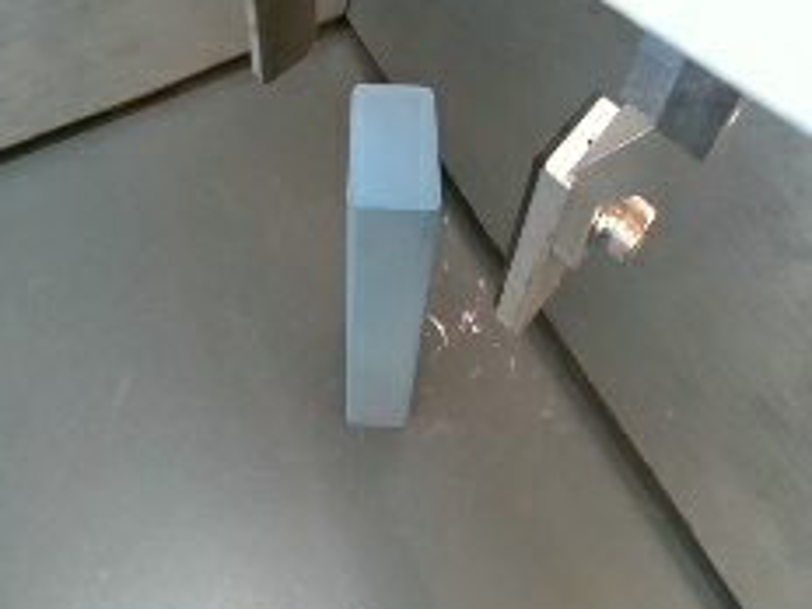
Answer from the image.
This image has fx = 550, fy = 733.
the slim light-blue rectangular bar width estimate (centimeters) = 2.5
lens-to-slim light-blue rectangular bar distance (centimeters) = 16.1
